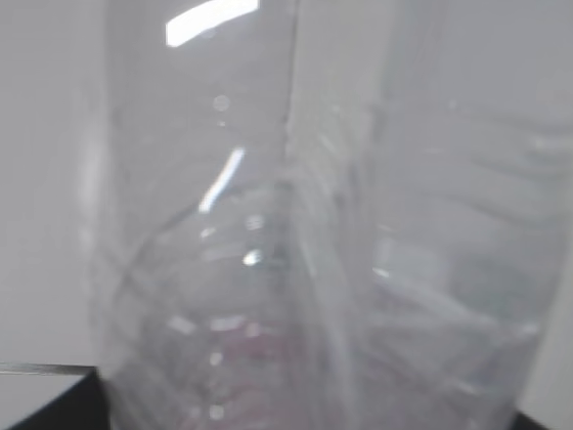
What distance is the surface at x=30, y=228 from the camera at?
The depth is 34.8 cm.
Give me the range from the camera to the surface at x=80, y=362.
I'd say 34.4 cm.
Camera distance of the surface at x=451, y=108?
Maybe 30.0 cm.
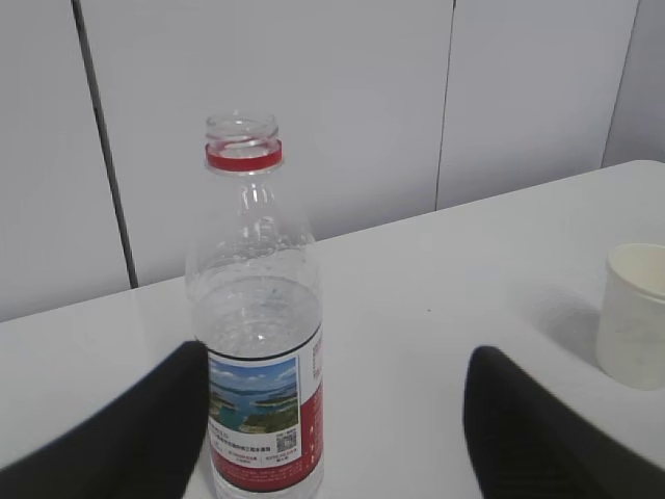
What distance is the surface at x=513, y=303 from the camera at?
The depth is 47.9 cm.
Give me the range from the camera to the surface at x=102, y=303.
I'd say 48.3 cm.
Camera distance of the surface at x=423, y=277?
Maybe 52.2 cm.
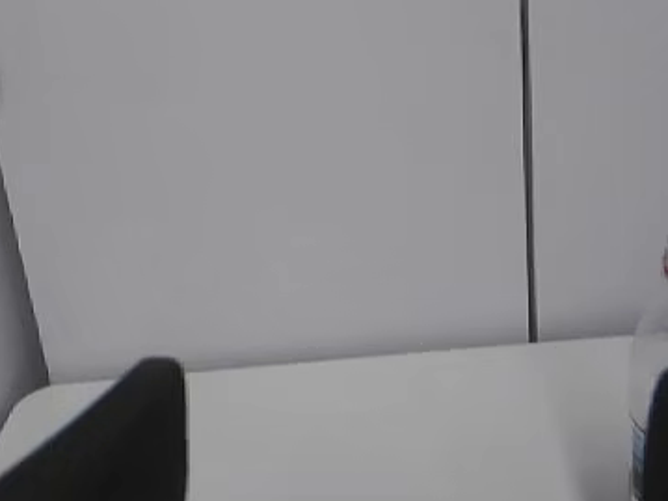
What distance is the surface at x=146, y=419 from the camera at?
The depth is 10.3 cm.
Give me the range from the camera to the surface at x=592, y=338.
I'd say 77.9 cm.
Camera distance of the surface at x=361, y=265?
Maybe 75.6 cm.
